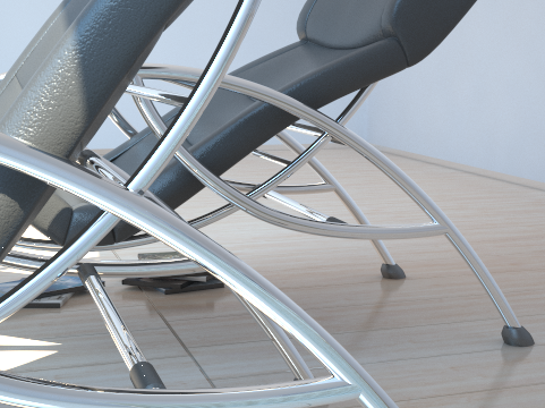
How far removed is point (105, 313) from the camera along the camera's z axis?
152 cm

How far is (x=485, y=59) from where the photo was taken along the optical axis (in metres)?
5.62

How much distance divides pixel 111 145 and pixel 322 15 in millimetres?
4341

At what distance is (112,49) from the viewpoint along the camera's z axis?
44.0 inches

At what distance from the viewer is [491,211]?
4.43 metres

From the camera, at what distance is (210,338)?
2478mm

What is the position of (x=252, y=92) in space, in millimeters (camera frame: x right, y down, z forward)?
(-42, -236, 2120)

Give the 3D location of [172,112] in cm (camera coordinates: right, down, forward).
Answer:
(-27, -25, 275)

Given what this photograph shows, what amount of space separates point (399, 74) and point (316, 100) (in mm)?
4689

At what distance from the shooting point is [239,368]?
7.34 feet

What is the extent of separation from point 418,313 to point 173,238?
168 cm

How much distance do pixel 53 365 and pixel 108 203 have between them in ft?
4.20

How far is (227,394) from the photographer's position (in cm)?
116

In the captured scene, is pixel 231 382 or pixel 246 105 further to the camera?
pixel 246 105

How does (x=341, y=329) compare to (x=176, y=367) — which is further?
(x=341, y=329)

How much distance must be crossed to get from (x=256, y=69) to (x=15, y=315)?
915 millimetres

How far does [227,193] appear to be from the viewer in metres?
2.13

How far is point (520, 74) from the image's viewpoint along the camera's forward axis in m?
5.26

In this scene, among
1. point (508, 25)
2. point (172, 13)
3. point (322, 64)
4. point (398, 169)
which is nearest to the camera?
point (172, 13)

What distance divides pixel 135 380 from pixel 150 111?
0.94 m

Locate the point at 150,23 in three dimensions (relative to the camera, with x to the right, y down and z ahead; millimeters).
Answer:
(-136, -201, 1125)

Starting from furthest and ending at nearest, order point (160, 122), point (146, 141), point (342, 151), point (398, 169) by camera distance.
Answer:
1. point (342, 151)
2. point (146, 141)
3. point (398, 169)
4. point (160, 122)

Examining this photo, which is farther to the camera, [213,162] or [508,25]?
[508,25]
